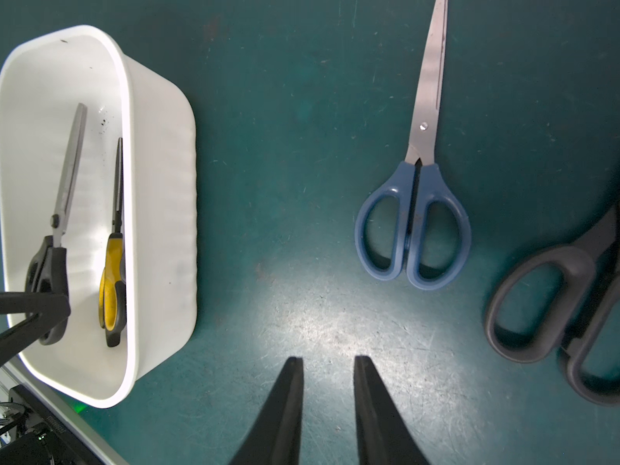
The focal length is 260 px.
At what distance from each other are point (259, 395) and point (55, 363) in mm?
263

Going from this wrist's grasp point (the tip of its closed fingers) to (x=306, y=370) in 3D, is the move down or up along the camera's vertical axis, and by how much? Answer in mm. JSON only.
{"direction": "down", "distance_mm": 48}

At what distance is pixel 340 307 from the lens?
188 mm

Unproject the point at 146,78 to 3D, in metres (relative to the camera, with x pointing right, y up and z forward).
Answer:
(-0.112, 0.098, 0.178)

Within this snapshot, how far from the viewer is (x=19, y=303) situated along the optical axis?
16.1 centimetres

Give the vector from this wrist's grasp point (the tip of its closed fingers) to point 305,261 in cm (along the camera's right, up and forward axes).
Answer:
(-0.5, 2.9, 10.2)

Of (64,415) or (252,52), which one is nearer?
(252,52)

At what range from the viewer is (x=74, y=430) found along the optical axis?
0.322 m

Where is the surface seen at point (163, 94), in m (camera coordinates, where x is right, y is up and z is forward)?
(-0.107, 0.094, 0.191)

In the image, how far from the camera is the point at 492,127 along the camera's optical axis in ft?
0.491

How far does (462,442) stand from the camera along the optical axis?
0.530 ft

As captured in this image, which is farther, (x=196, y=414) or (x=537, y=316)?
(x=196, y=414)

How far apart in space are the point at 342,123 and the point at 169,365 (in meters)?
0.261

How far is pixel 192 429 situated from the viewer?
248 millimetres

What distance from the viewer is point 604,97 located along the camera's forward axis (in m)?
0.131

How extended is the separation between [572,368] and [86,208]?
399 millimetres

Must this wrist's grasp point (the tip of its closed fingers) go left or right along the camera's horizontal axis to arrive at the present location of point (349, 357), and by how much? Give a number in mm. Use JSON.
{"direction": "right", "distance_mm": 27}

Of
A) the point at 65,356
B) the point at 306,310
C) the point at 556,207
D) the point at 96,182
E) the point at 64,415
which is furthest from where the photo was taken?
the point at 64,415

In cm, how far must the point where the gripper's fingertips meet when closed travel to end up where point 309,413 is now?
13.2

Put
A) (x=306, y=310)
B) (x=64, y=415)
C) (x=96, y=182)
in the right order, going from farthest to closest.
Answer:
(x=64, y=415), (x=96, y=182), (x=306, y=310)

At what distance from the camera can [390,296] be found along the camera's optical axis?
0.175 metres

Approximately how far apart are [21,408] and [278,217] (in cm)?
43.6

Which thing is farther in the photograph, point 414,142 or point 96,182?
point 96,182

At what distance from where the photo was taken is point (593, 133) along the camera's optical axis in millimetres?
133

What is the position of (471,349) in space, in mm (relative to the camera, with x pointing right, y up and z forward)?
(98, -67, 158)

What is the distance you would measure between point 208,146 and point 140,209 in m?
0.080

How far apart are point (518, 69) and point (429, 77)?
47 mm
